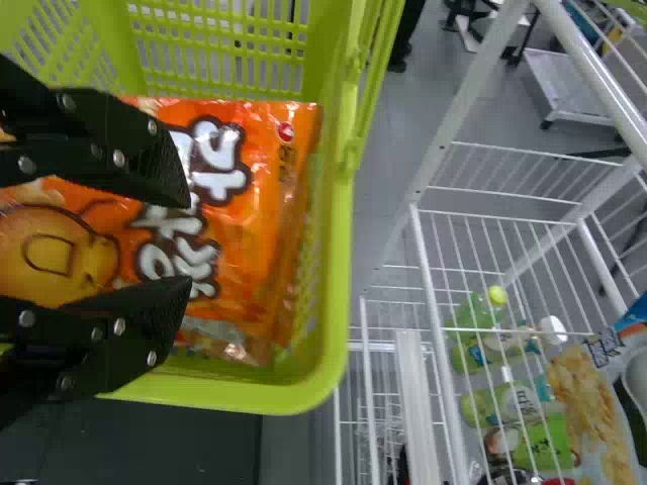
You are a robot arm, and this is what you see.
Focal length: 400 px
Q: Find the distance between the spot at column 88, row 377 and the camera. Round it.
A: The depth is 11 centimeters.
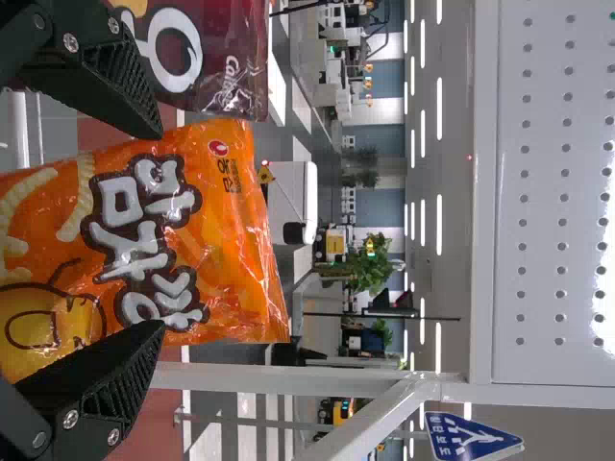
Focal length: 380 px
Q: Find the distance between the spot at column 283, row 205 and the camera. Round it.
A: The depth is 327 centimeters.
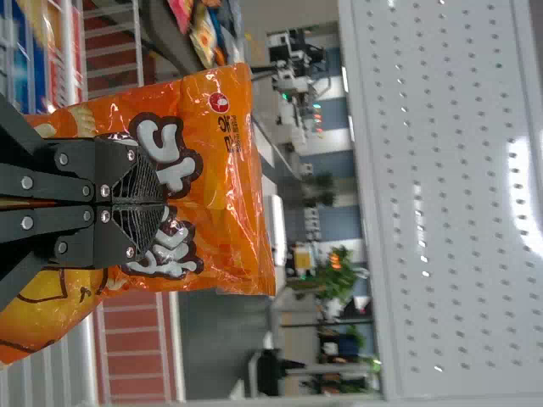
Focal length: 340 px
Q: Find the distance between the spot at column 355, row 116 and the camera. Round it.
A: The depth is 36 centimeters.
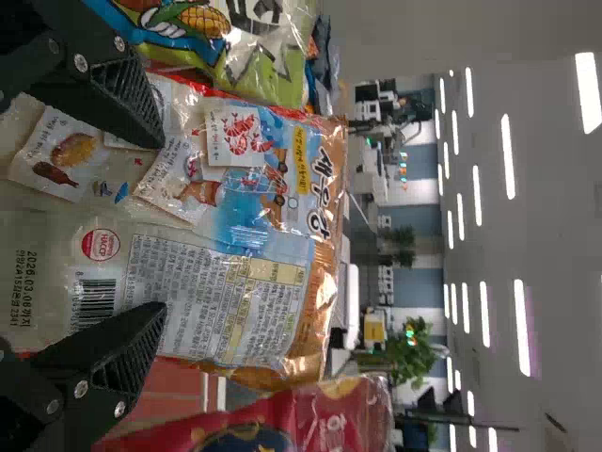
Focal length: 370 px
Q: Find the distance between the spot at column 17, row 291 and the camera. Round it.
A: The depth is 14 centimeters.
